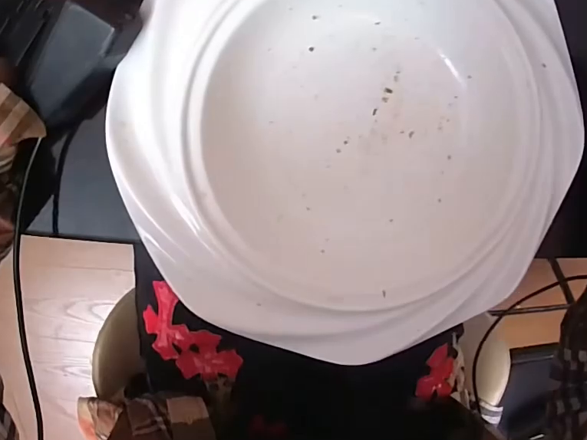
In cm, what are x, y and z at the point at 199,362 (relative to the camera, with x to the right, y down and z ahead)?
(-7.8, 12.3, 38.5)

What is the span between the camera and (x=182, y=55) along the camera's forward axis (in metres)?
0.174

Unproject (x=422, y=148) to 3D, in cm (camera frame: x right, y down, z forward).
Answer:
(6.5, -3.5, 23.2)

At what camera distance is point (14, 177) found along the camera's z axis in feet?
0.677

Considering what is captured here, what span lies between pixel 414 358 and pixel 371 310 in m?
0.218

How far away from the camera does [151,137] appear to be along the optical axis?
18.4 cm

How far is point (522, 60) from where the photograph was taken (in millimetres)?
189

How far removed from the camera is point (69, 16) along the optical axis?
0.144 m

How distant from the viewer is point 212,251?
20.5 cm

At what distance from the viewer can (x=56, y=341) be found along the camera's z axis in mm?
1091

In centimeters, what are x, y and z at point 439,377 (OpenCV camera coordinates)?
(14.2, 15.3, 42.4)

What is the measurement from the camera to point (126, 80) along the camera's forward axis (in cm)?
17.5

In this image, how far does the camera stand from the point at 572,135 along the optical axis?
20.1 cm
